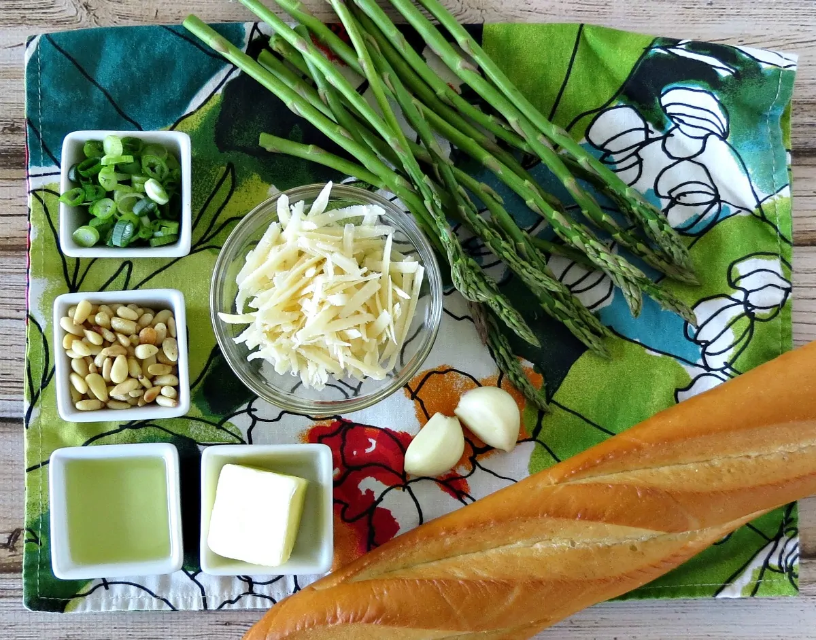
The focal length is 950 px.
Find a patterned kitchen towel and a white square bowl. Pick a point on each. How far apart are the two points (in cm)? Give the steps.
Patterned kitchen towel: pixel (652, 366), depth: about 53.9 cm
White square bowl: pixel (126, 298), depth: about 49.9 cm
Difference across the image: about 28.8 cm
Depth difference = 53.9 - 49.9 = 4.0 cm
Distance = sqrt(difference across the image^2 + depth difference^2) = sqrt(28.8^2 + 4.0^2) = 29.1 cm
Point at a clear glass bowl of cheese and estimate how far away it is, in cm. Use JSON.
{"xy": [335, 386], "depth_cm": 51.8}
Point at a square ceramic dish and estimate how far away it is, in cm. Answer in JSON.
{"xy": [62, 516], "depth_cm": 49.7}
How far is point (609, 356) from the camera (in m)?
0.535
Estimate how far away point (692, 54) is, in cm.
53.8
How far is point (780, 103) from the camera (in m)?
0.538
